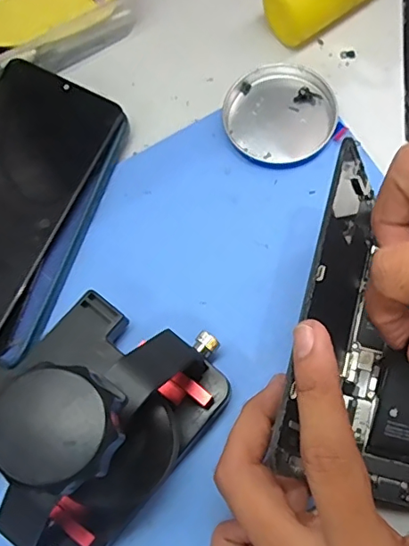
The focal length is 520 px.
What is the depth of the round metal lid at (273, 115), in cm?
31.0
